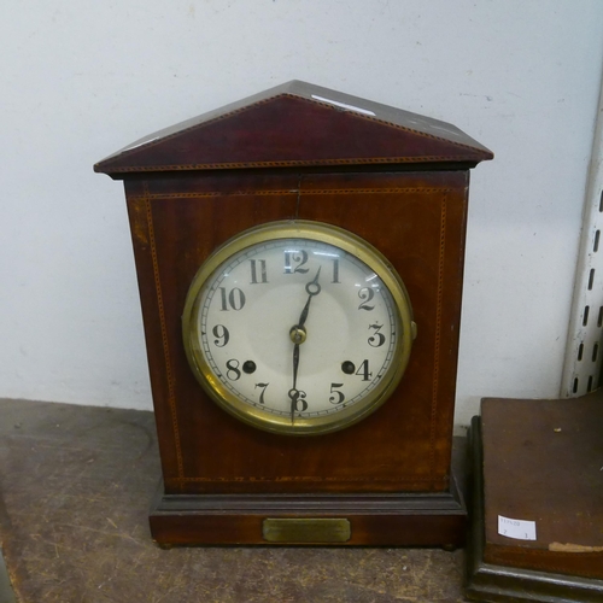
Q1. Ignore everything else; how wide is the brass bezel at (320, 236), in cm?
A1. It measures about 16.8 centimetres.

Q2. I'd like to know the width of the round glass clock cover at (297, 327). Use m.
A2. I'd put it at 0.169 metres.

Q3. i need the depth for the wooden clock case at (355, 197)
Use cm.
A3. About 62.2 centimetres.

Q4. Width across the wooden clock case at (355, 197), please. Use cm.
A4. Close to 23.2 centimetres.

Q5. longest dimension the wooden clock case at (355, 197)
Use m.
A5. Best guess, 0.338 metres.

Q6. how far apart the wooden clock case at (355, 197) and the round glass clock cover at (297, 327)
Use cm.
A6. Around 10.4 centimetres.

